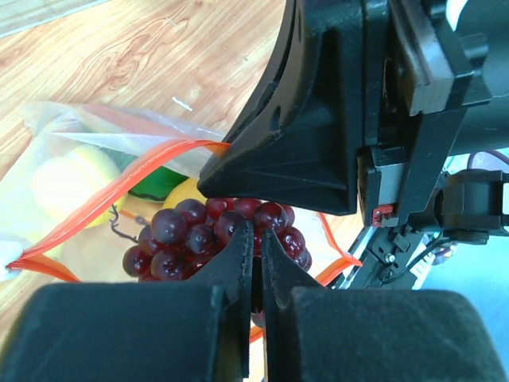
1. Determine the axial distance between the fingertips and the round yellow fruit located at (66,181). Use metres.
Around 0.065 m
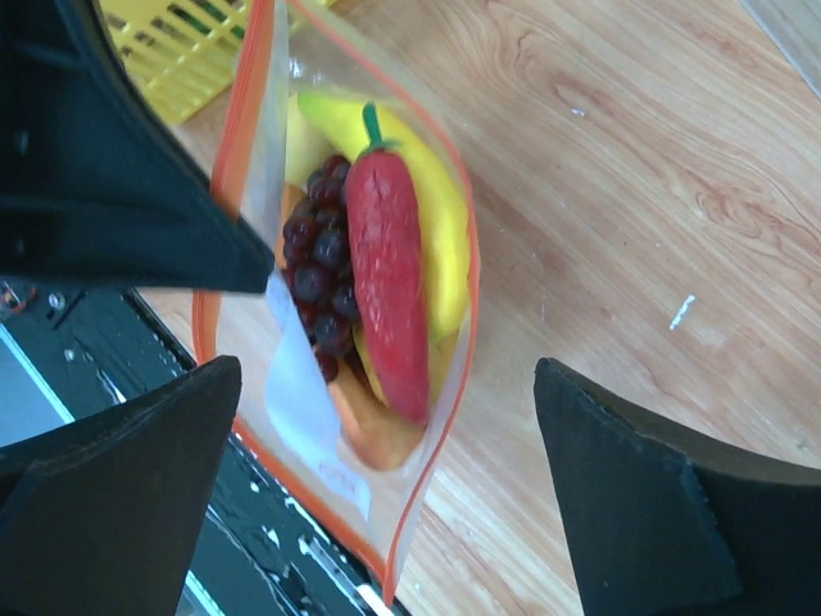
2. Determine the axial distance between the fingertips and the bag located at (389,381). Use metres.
Around 0.033 m
